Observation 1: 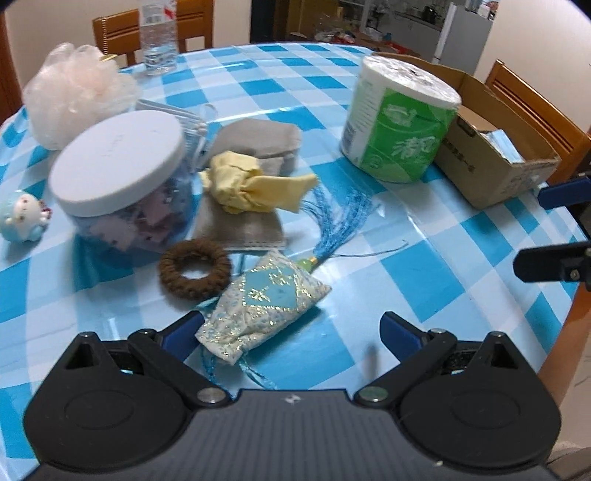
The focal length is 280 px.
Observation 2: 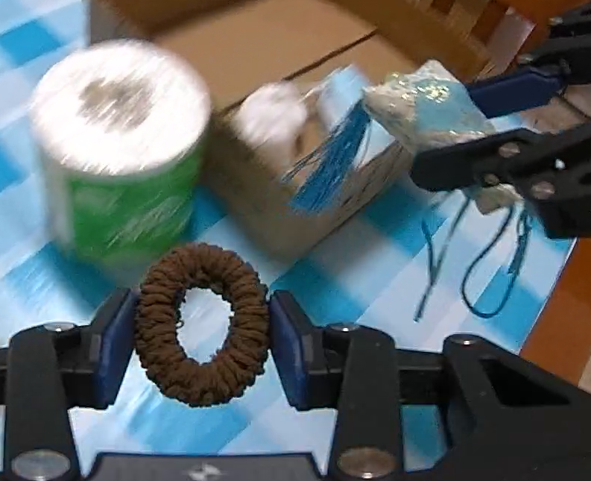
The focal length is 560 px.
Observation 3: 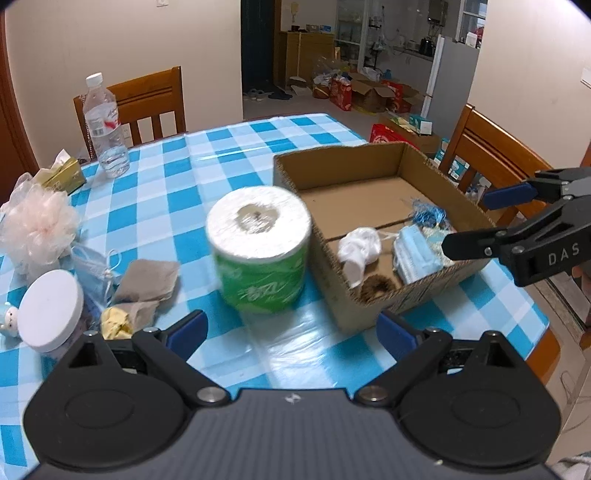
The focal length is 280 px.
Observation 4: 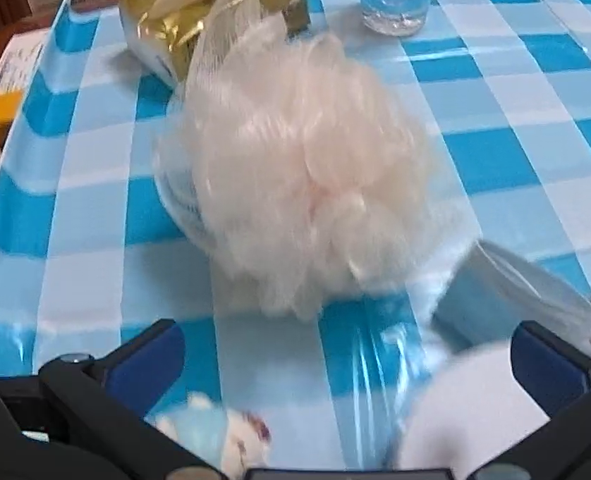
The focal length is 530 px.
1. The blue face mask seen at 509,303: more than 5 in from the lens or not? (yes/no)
Yes.
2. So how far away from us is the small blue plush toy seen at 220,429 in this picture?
~8.4 in.
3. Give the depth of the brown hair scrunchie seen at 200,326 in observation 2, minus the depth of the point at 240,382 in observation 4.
2.5 in.
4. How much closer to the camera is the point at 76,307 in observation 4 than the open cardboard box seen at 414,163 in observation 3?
5.5 in.
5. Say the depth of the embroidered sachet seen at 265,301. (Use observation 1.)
~5.7 in.
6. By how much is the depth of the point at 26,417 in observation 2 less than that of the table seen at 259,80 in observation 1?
11.7 in.
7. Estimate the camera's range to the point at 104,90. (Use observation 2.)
~11.2 in.
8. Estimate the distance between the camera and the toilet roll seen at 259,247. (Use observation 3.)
~9.0 in.
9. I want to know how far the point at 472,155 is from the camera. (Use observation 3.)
~24.3 in.
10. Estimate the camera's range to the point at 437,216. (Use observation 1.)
~9.2 in.
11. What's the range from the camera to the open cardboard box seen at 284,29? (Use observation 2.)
~19.4 in.
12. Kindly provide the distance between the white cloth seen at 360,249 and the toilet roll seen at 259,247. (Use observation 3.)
~5.4 in.
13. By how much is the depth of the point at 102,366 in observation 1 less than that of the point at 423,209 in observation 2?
14.4 in.
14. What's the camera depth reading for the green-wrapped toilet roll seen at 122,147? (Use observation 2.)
~10.5 in.
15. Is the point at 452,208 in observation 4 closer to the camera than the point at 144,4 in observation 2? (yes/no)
Yes.
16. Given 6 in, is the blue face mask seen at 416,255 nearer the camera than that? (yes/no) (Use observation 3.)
No.
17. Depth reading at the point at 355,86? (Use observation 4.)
~9.1 in.
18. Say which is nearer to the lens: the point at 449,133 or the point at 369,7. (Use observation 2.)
The point at 449,133.
